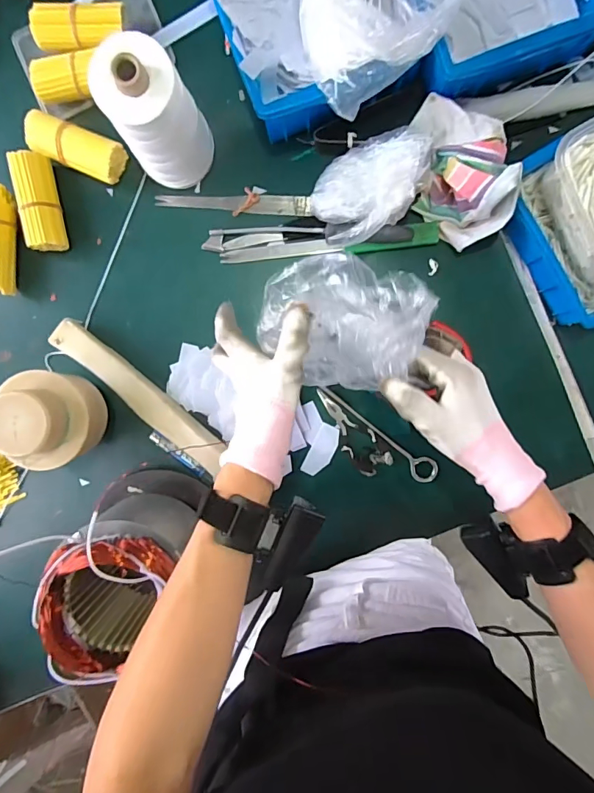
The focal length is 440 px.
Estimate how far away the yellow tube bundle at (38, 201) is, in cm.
55.1
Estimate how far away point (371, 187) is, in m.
0.483
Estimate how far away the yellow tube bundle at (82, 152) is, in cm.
54.1
